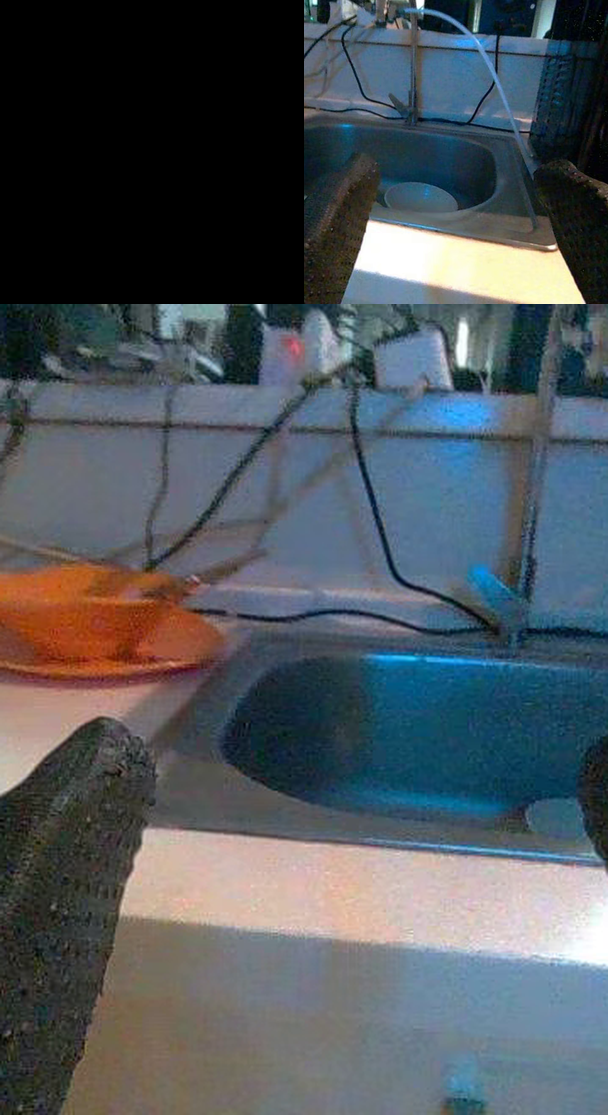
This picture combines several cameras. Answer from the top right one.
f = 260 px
<question>Guess how far the thin white hose at (x=493, y=70) is from the lens. Answer in millimeters.</question>
<answer>380 millimetres.</answer>
<question>Distance from camera to the point at (x=524, y=61) minus distance to the point at (x=416, y=237): what is it? Answer in millimeters.</question>
<answer>353 millimetres.</answer>
<question>Which lies at the greater depth: the point at (x=565, y=103) or the point at (x=325, y=75)?</question>
<answer>The point at (x=325, y=75).</answer>
<question>Distance of the point at (x=420, y=216) from the lens? Answer in millimeters.</question>
<answer>283 millimetres.</answer>
<question>The point at (x=562, y=111) or the point at (x=508, y=165), farther from camera?</question>
<answer>The point at (x=508, y=165).</answer>
